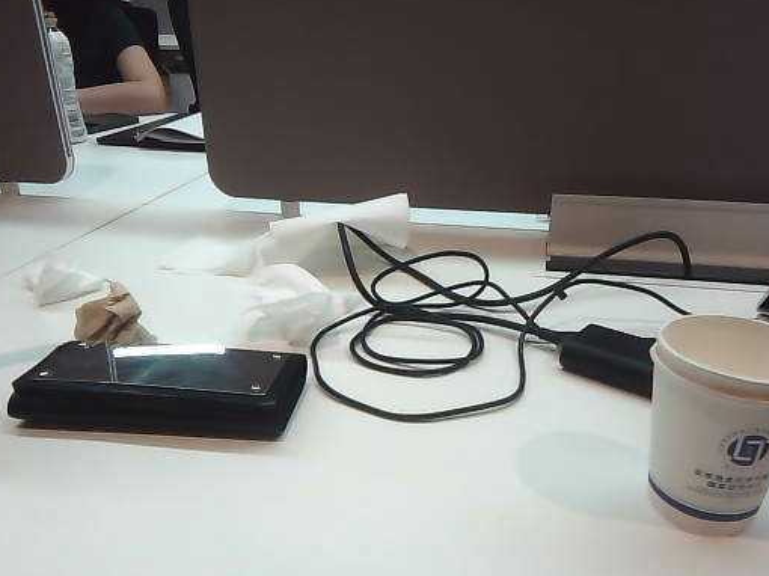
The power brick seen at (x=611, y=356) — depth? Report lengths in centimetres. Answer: Estimated at 48.2 cm.
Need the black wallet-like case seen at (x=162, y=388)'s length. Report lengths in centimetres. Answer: It measures roughly 18.0 cm.
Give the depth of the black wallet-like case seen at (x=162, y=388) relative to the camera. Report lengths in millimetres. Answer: It's 429 mm away.
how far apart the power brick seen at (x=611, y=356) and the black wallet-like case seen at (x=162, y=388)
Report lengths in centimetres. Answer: About 30.4 cm.
